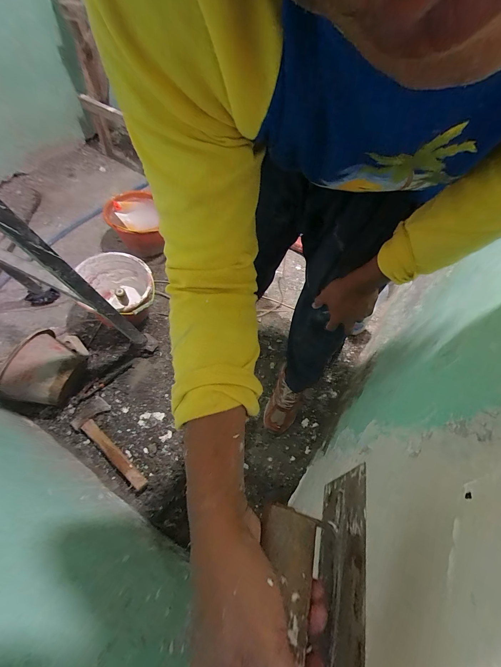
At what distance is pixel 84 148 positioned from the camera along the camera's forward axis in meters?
1.591

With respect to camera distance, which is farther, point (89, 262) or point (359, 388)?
point (89, 262)

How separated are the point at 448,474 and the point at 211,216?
13.71 inches

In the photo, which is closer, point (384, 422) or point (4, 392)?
point (384, 422)

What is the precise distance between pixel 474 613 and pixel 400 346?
0.606 meters

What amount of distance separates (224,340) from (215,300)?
0.140 ft

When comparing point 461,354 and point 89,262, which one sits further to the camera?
point 89,262

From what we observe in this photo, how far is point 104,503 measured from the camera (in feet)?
2.325

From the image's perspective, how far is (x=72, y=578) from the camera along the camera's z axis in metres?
0.357

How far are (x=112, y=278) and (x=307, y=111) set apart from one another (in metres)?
1.117

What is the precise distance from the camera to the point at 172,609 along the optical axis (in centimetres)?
45.0

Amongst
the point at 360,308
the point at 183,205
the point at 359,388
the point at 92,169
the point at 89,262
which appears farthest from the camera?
the point at 92,169

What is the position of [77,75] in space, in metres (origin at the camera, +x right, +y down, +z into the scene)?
(-0.847, -1.266, 1.361)

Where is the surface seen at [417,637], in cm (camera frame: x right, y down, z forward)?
(13.1, 23.9, 21.8)

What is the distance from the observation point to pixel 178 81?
16.4 cm

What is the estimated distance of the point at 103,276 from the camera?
1100 mm

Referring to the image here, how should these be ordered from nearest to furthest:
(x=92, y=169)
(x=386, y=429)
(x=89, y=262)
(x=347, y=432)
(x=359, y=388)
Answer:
(x=386, y=429)
(x=347, y=432)
(x=359, y=388)
(x=89, y=262)
(x=92, y=169)

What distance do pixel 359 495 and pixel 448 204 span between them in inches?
13.16

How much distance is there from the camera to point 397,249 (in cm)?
42.4

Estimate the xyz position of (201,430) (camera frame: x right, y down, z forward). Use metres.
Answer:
(-0.043, 0.084, 0.239)

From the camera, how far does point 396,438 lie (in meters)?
0.447

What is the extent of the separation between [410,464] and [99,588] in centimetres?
45.0

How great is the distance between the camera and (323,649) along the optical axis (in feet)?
0.669
